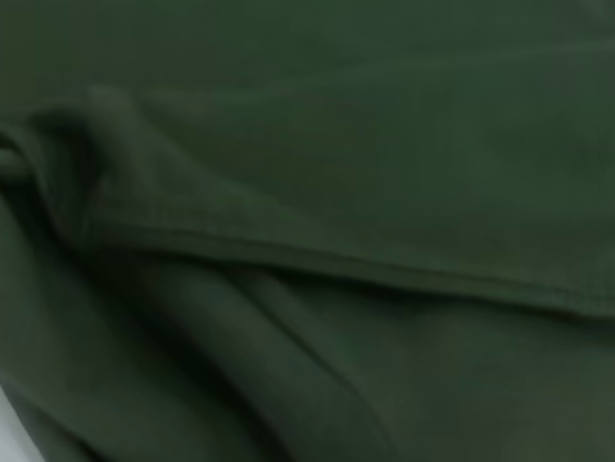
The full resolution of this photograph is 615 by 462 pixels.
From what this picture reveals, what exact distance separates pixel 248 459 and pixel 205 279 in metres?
0.041

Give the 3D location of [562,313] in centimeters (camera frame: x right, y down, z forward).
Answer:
(6.0, 1.9, 28.0)

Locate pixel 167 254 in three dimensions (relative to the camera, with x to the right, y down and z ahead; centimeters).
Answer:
(-3.1, 0.5, 25.1)

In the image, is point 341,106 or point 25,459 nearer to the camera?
point 25,459

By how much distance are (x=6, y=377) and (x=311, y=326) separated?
0.219ft

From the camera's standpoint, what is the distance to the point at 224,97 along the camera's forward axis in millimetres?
294

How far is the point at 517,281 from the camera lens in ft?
0.926

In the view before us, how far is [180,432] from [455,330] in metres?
0.070

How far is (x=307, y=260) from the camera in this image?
26.5 cm

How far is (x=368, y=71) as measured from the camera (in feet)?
1.063

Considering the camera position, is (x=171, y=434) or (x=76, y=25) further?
(x=76, y=25)

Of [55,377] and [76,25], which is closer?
[55,377]

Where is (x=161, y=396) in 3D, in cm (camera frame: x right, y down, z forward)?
(-3.0, 3.4, 23.7)

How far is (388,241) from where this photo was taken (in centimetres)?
27.9

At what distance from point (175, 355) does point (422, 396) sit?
2.10 inches

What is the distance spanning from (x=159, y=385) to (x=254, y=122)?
0.082m

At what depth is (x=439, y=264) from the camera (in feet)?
0.916

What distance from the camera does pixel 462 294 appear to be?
275 mm

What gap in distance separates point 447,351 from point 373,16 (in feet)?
0.405

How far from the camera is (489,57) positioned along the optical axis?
0.341 meters

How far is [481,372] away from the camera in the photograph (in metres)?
0.261
